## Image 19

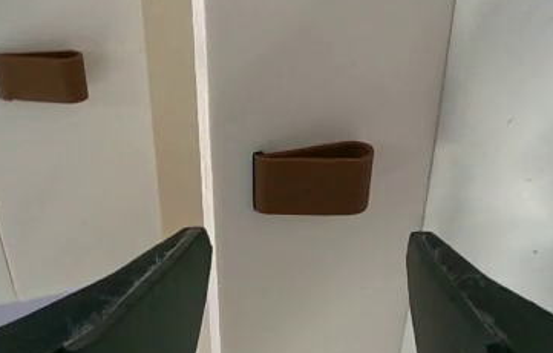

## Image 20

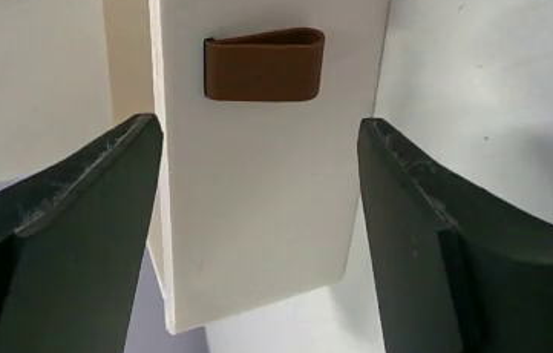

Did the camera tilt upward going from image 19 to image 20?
No.
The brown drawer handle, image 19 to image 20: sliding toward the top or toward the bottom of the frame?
Toward the top.
